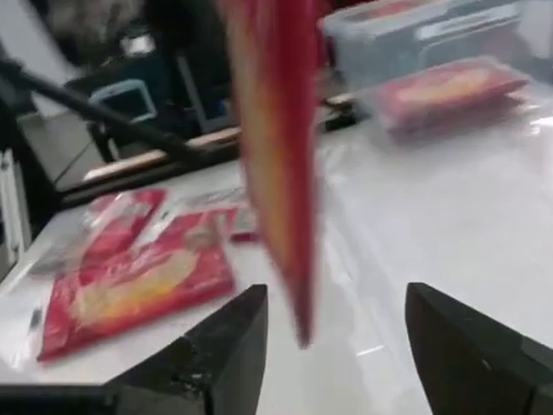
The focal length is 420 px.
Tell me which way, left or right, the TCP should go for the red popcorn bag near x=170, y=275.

left

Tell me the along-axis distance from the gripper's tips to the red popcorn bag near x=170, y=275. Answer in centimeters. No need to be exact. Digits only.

21

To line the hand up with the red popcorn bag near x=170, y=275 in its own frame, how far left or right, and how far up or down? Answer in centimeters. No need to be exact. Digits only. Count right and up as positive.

-12, -10

